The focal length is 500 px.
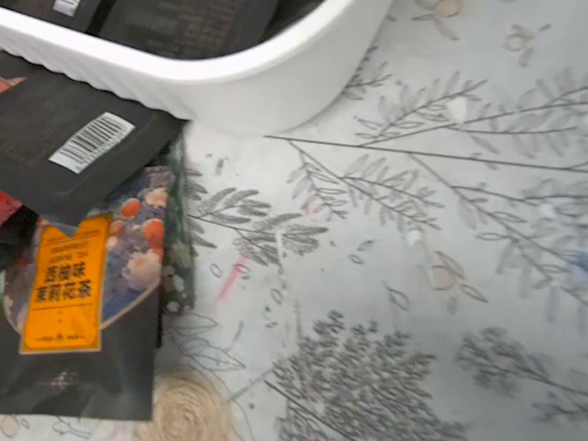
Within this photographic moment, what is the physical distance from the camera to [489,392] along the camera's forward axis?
17.0 centimetres

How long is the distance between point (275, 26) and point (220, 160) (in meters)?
0.054

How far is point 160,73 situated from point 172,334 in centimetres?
9.3

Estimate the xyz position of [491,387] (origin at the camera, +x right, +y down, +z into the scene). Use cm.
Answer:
(5.5, 4.6, 17.0)

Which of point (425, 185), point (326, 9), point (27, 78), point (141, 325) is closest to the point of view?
point (326, 9)

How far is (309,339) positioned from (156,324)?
53mm

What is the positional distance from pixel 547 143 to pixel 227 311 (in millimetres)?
117

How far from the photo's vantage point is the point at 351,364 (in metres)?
0.176

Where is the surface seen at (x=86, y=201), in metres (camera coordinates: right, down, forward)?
(-0.076, -0.007, 0.172)

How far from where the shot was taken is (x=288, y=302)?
0.606 feet

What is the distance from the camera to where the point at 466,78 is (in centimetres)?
20.0

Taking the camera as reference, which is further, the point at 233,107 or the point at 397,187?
the point at 397,187

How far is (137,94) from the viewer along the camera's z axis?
7.46 inches

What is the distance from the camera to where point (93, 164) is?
183 millimetres

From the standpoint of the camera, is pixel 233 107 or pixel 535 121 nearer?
pixel 233 107

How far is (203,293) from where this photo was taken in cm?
19.0

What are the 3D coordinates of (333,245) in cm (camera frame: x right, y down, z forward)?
(1.1, 0.8, 18.9)

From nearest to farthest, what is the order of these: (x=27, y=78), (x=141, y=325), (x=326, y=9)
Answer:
(x=326, y=9), (x=141, y=325), (x=27, y=78)

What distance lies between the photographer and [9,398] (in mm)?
167

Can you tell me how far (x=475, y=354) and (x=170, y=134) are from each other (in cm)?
12.8

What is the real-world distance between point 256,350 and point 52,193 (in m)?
0.092

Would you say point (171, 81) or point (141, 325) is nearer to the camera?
point (171, 81)

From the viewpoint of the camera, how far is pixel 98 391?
6.21 inches
